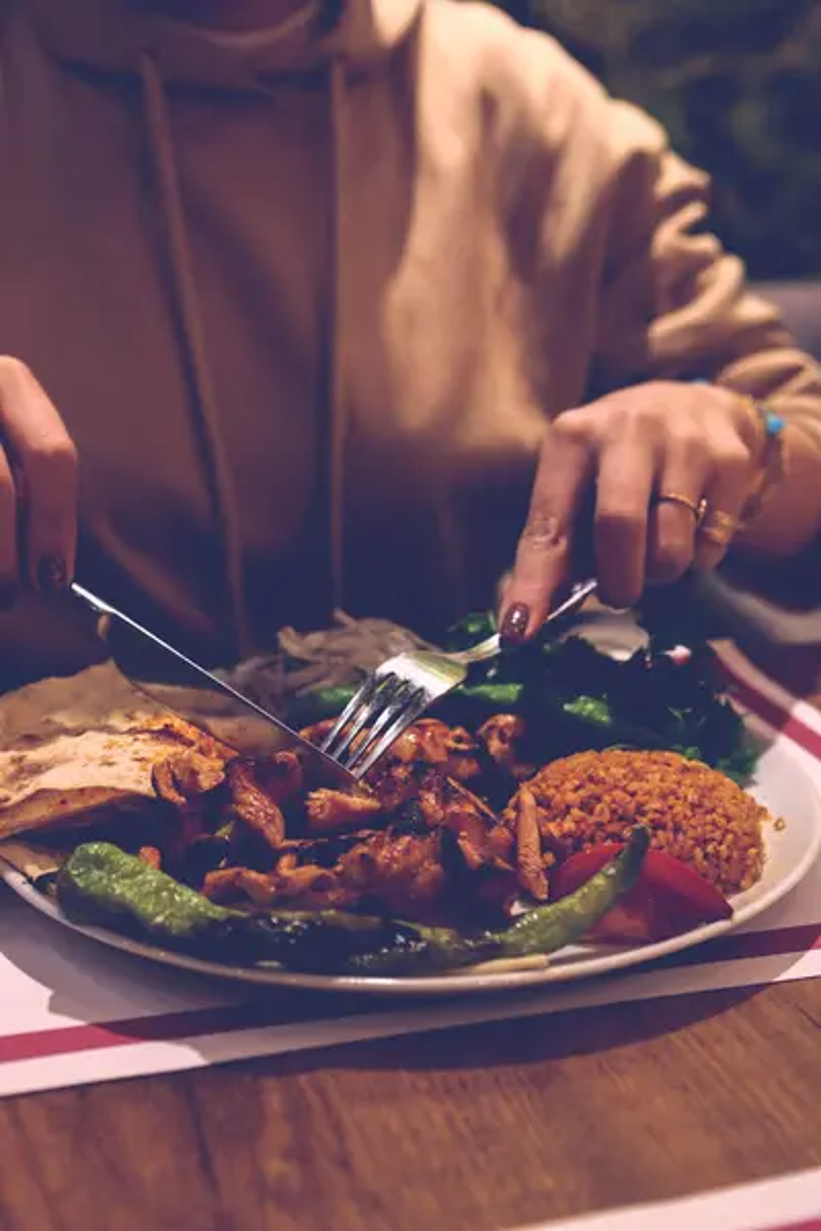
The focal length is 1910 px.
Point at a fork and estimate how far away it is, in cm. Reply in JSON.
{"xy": [411, 694], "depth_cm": 65.9}
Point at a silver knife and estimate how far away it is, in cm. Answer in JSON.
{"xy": [202, 694], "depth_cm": 69.3}
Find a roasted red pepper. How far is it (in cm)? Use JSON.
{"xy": [647, 899], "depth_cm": 57.0}
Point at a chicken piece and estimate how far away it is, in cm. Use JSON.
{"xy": [530, 846], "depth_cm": 60.0}
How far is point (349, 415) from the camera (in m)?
0.82
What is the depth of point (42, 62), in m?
0.78
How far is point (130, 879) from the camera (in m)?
0.56
